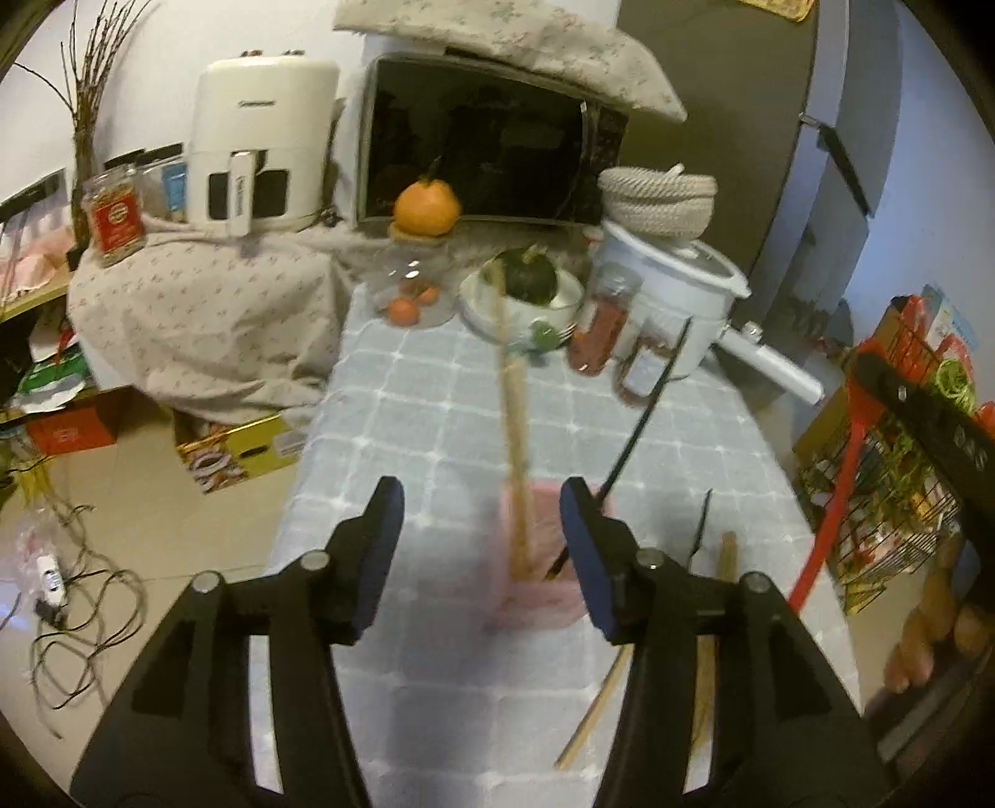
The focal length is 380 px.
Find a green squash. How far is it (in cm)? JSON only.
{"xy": [530, 279], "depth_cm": 48.0}
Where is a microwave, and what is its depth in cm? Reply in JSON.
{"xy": [520, 144], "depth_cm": 49.0}
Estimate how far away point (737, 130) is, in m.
0.473
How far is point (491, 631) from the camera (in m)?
0.240
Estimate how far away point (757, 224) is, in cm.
51.1
